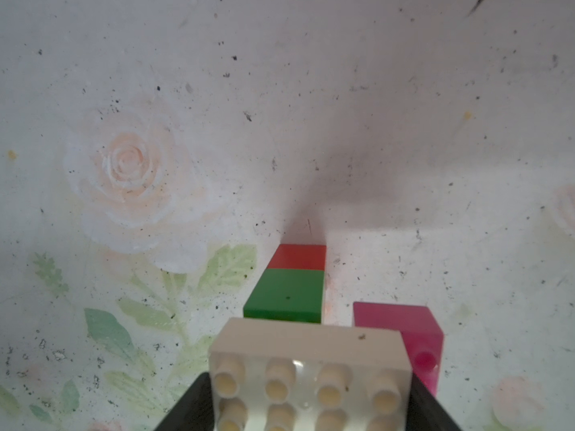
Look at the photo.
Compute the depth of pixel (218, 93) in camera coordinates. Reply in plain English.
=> Around 0.173 metres.
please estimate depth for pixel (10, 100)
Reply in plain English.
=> Roughly 0.199 metres from the viewpoint.
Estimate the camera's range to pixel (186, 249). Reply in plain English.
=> The camera is 0.197 metres from pixel (186, 249).
